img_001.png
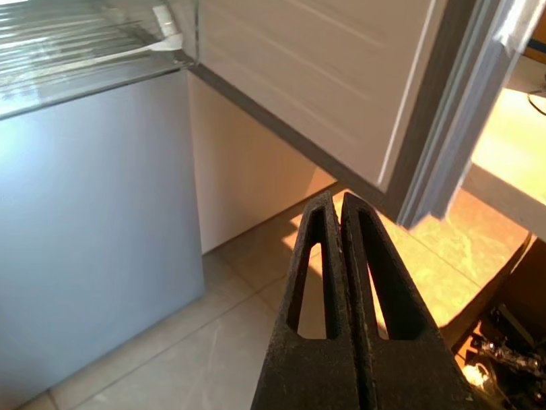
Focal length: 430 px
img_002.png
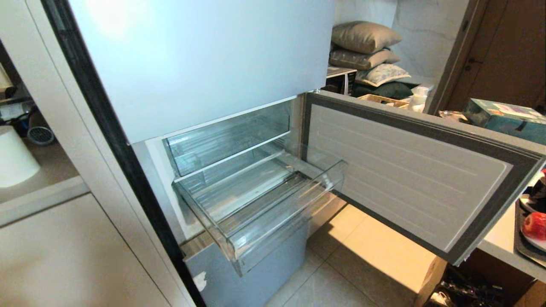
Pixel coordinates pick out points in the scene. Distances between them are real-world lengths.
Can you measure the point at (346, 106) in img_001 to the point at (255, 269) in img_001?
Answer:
Around 1.005 m.
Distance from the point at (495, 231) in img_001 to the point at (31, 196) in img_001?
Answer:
Around 1.483 m.
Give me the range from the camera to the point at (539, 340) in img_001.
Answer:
Around 1.083 m.
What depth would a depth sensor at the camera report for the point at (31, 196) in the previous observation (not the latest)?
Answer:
Around 0.767 m.
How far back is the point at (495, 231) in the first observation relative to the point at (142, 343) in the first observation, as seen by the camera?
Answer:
Around 0.385 m.
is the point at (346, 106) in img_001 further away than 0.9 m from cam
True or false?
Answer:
False.
